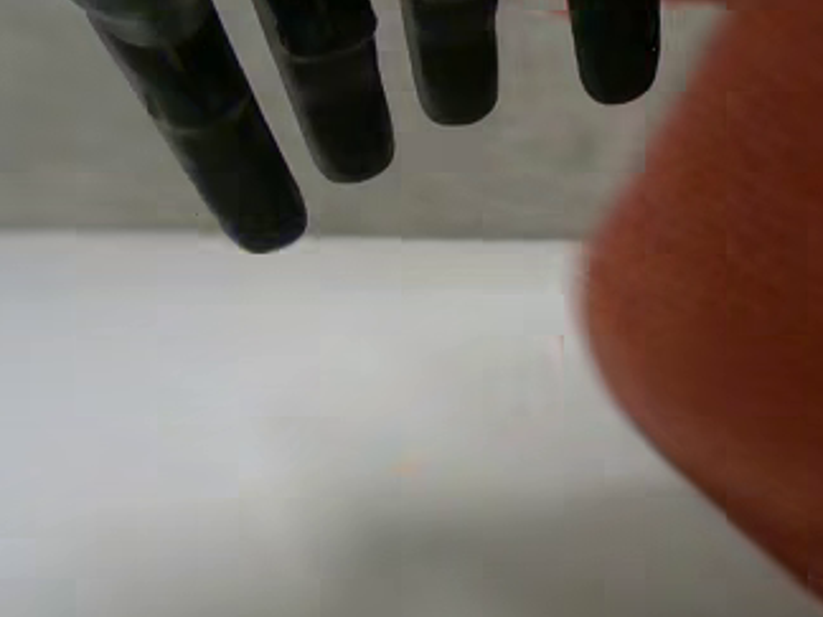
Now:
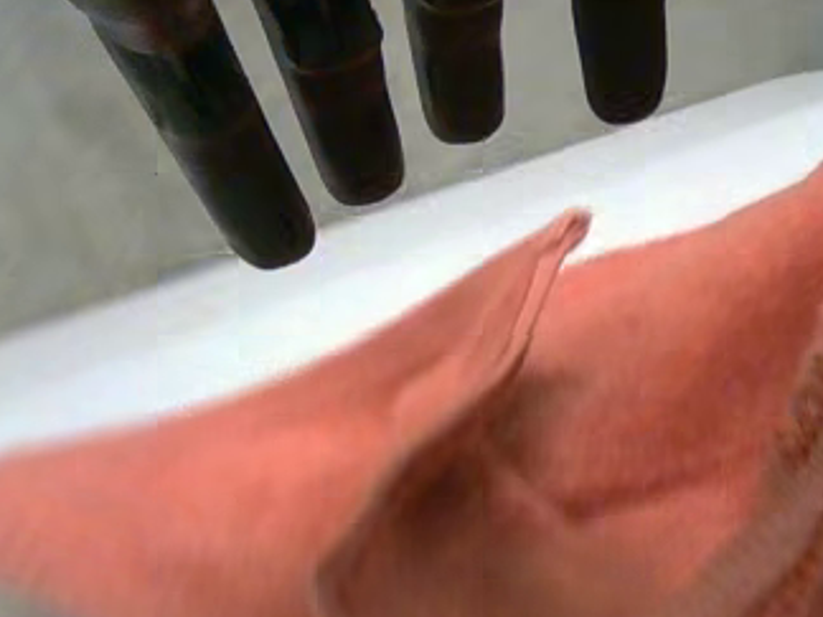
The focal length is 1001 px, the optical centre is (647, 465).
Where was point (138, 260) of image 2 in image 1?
[343, 220]
